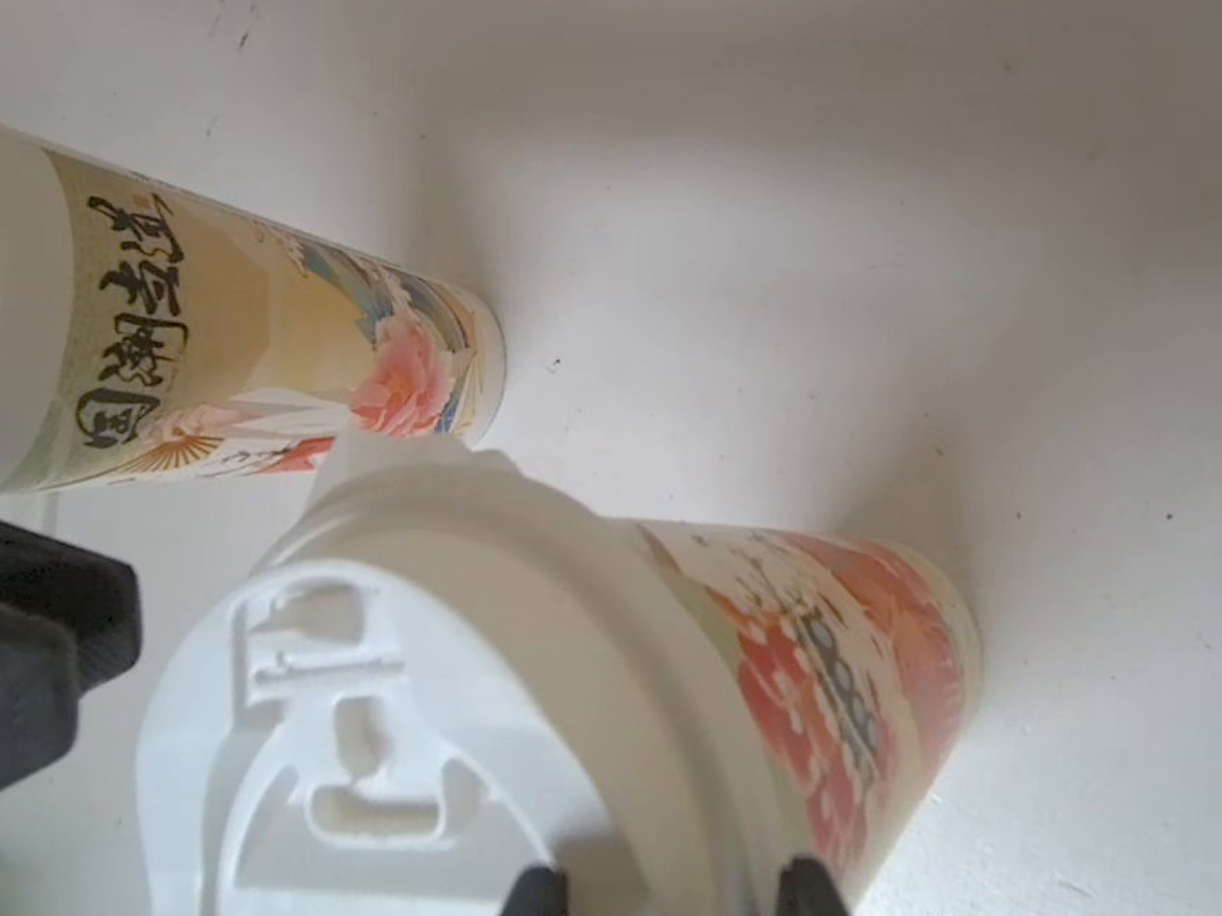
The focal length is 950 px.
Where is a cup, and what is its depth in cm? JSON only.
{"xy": [61, 323], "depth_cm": 20.0}
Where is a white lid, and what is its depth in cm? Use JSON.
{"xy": [449, 707], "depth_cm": 11.0}
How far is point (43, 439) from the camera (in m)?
0.206
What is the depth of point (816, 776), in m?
0.142
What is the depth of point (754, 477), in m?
0.285
